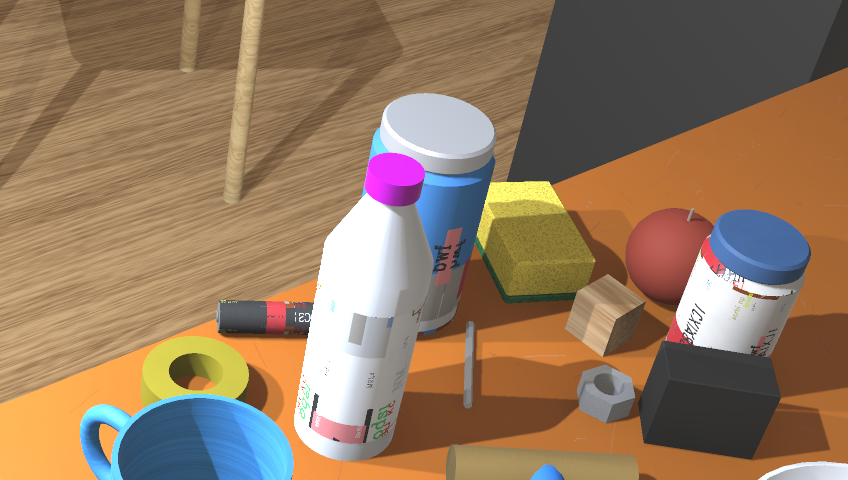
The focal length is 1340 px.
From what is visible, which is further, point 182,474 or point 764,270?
point 764,270

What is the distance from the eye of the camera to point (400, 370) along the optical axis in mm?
754

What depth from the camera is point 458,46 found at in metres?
2.57

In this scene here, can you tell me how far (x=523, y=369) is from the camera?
2.871ft

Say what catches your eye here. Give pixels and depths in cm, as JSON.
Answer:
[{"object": "box", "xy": [708, 400], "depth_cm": 81.6}, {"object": "cube", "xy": [605, 315], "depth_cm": 88.5}]

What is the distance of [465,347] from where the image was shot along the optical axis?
0.88 metres

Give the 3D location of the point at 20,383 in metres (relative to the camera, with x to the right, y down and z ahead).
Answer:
(-0.505, 0.180, 1.672)

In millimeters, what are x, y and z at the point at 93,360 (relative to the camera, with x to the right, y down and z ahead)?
(-427, 156, 1727)

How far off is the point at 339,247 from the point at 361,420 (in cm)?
11.3

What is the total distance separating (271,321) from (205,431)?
15.1 centimetres

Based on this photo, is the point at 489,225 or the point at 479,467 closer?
the point at 479,467

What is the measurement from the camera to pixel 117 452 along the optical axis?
648mm

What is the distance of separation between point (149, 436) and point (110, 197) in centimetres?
136.6

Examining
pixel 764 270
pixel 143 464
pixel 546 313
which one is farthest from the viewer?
pixel 546 313

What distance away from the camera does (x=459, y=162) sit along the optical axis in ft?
2.61

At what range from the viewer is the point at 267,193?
2083 millimetres

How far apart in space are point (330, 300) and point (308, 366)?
0.06 m

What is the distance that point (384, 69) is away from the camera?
2452mm
